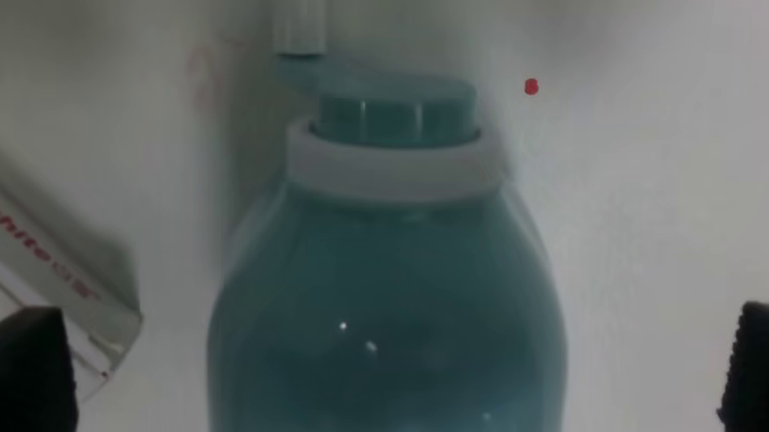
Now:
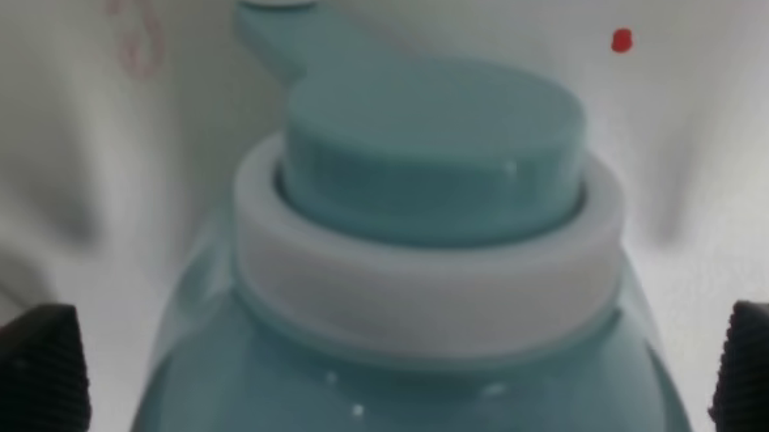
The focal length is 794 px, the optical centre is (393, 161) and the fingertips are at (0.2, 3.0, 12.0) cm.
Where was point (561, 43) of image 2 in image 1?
[491, 88]
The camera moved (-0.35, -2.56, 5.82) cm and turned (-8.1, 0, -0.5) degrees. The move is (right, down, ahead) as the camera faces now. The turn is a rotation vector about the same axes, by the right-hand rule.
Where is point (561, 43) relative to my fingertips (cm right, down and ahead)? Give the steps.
Same point in image 1: (491, 88)
Lens distortion: small
Corrected for the turn = (491, 88) rotated by (8.1, 0, 0.5) degrees = (494, -27)
Disparity in y = -27 - 43 = -70 px
Pixels from centre = -27 - 161 = -188 px
Depth = (focal length * move down - pixels from centre * move ahead) / disparity = (794 * (-2.56) - (-188) * 5.82) / (-70) = (-2032.64 - (-1094.16)) / (-70) = -938.48 / (-70) = 13.4 cm
Right of the camera = (x - centre x) * depth / focal length = (561 - 393) * 13.4 / 794 = 2.8 cm
Down from the camera = (y - centre y) * depth / focal length = (43 - 161) * 13.4 / 794 = -2.0 cm
Offset = (right, down, depth) - fingertips = (2.8, -2.0, 13.4) - (0.2, 3.0, 12.0) = (2.6, -5.0, 1.4) cm
Between the fingers? no
